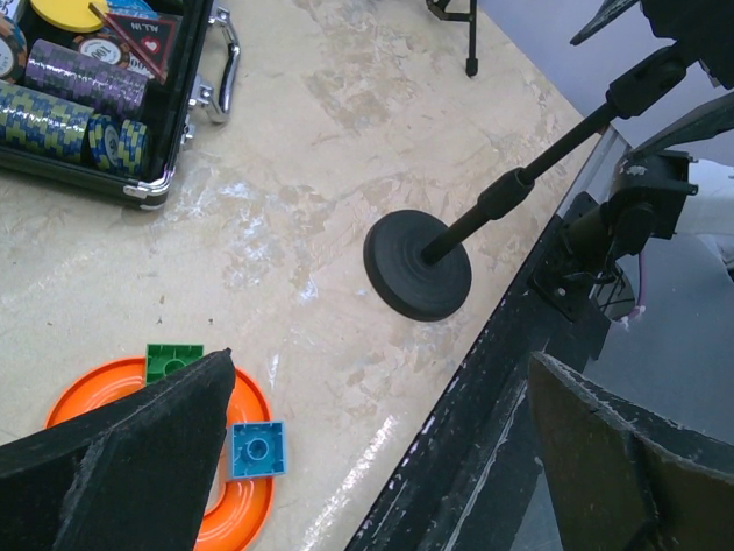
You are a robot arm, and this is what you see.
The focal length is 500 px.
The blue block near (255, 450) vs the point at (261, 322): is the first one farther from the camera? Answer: Nope
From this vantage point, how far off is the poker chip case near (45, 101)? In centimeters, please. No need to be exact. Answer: ~33 cm
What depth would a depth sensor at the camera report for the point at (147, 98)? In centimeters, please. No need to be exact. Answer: ~39 cm
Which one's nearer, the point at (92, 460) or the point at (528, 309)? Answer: The point at (92, 460)
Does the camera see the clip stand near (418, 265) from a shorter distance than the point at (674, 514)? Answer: Nope
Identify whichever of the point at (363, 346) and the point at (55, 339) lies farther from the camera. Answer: The point at (363, 346)
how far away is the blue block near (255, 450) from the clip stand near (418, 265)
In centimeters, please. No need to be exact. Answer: ~21 cm
